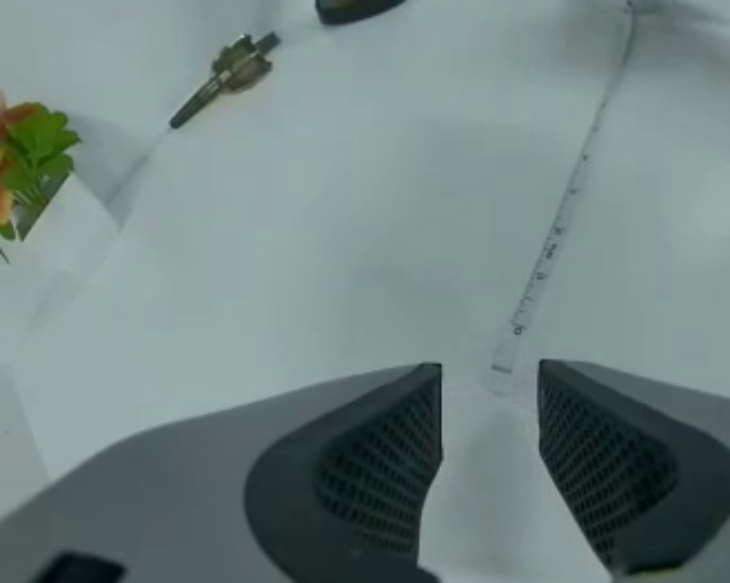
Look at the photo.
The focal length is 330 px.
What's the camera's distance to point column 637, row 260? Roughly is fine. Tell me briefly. Seen from the camera, point column 637, row 260 lies at a depth of 12 cm.
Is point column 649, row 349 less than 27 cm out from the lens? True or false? true
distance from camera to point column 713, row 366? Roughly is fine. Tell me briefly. The z-distance from the camera to point column 713, row 366 is 9 cm.
